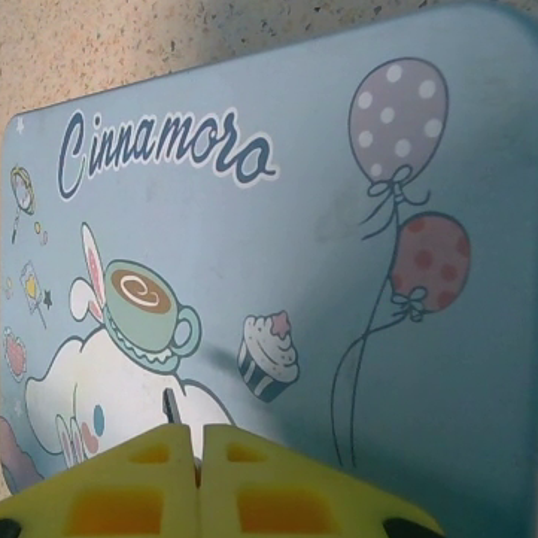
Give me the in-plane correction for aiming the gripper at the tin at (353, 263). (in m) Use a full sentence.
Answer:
Aiming the tool tip at the tin at (353, 263) without moving forward requires 0.022 m right and 0.032 m up.
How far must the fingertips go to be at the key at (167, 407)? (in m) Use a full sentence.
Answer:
Measured from the fingertips, the key at (167, 407) is 0.027 m away.
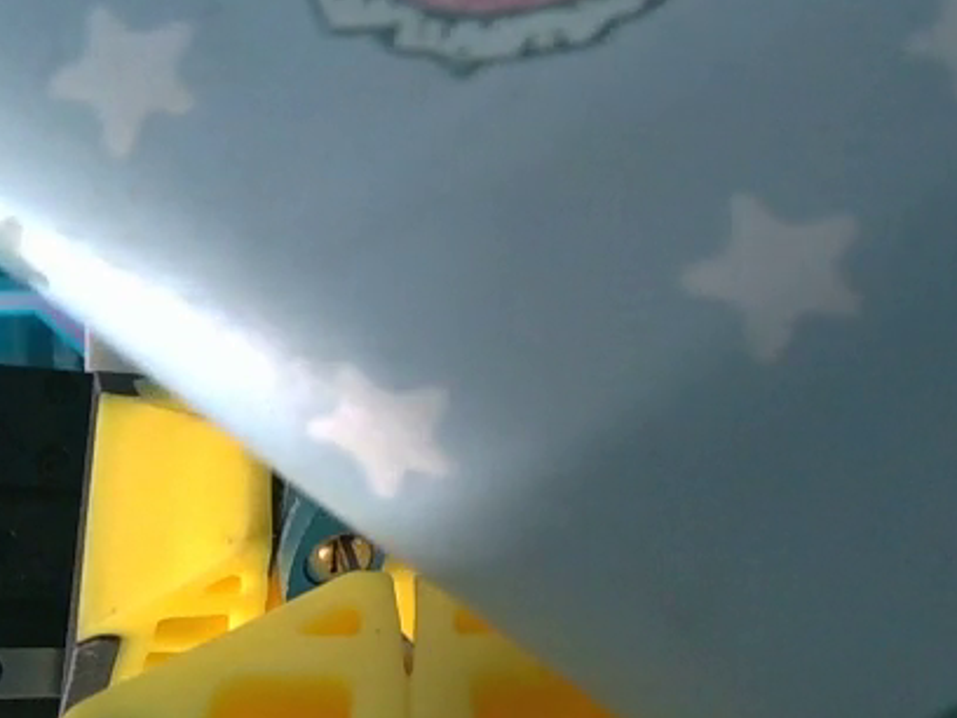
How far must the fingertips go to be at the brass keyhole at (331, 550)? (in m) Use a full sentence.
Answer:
Measured from the fingertips, the brass keyhole at (331, 550) is 0.023 m away.
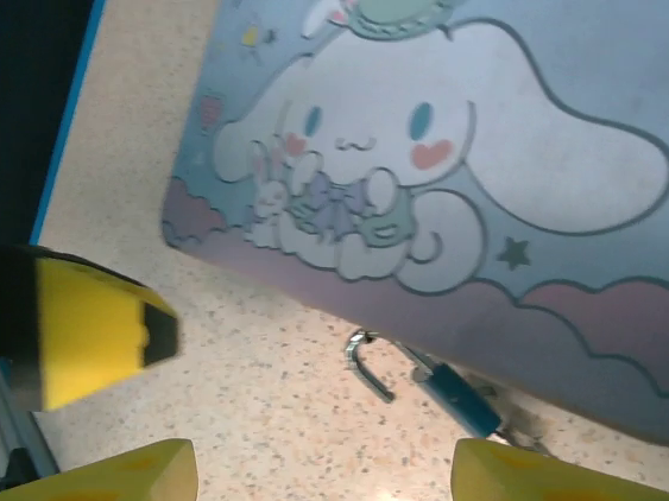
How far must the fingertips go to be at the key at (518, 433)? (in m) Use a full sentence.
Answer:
Measured from the fingertips, the key at (518, 433) is 0.082 m away.
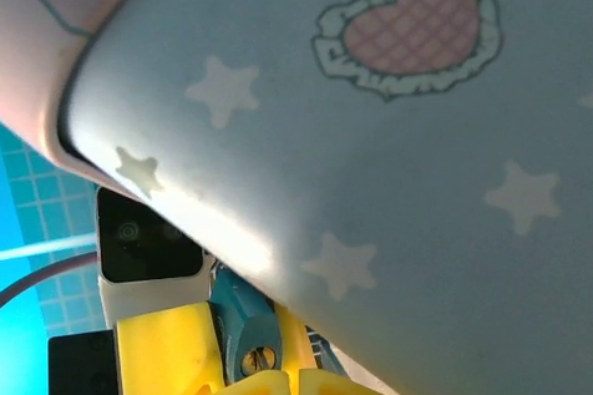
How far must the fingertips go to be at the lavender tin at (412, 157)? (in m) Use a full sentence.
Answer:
Measured from the fingertips, the lavender tin at (412, 157) is 0.059 m away.
